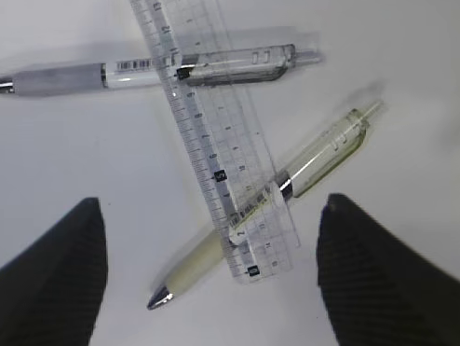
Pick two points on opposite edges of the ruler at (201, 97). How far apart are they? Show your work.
Physical span: about 3.2 cm
Edge pixels: (170, 108), (236, 86)
Apparent span = sqrt((236 - 170)^2 + (108 - 86)^2) = 70 px
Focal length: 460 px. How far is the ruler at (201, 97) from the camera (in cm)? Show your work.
Distance from the camera = focal length * physical span / apparent span = 460 * 3.2 / 70 = 21.0 cm
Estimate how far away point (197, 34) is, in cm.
20.3
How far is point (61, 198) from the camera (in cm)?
22.1
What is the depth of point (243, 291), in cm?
23.2
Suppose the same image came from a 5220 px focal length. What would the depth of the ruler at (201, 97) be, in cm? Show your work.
Distance from the camera = focal length * physical span / apparent span = 5220 * 3.2 / 70 = 238.6 cm
